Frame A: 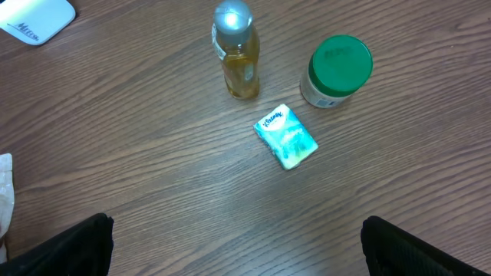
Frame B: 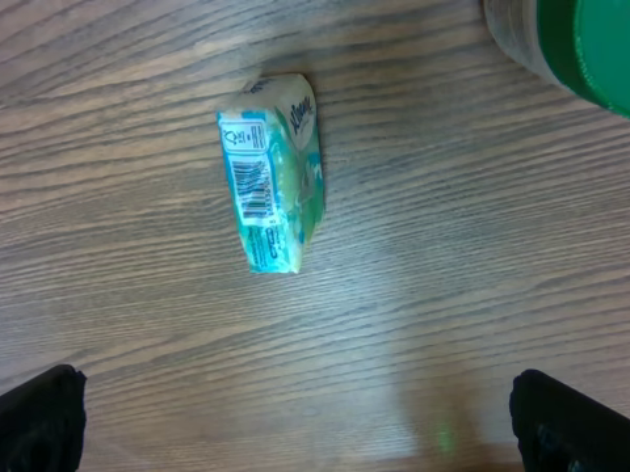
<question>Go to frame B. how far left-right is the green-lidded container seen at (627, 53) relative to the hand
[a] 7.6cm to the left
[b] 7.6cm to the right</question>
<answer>b</answer>
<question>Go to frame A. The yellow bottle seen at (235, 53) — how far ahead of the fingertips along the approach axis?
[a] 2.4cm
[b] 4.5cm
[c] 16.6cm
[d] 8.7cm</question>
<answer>c</answer>
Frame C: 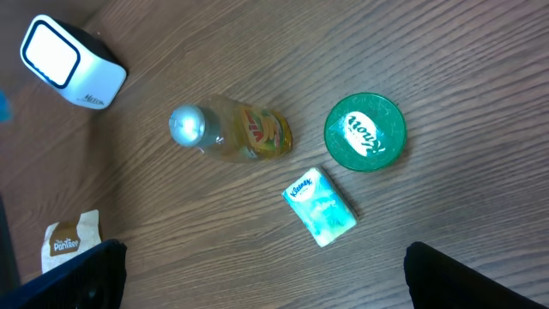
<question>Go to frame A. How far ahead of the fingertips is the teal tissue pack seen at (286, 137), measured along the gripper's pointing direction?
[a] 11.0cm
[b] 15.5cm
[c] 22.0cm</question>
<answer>c</answer>
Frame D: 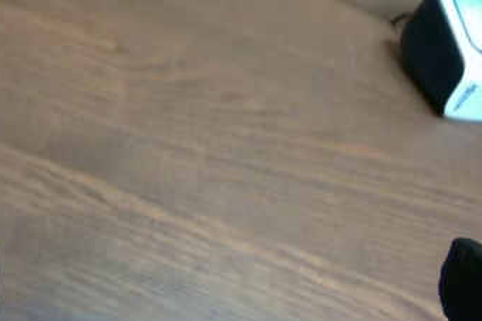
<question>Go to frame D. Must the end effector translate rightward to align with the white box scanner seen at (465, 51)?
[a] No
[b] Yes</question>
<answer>b</answer>
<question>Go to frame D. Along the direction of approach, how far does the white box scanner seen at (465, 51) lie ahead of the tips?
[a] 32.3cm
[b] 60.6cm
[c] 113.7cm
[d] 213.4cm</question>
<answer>a</answer>
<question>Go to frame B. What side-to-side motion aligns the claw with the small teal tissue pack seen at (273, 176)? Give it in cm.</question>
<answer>1.4cm to the left</answer>
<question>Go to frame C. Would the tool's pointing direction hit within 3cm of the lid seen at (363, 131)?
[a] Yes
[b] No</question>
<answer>b</answer>
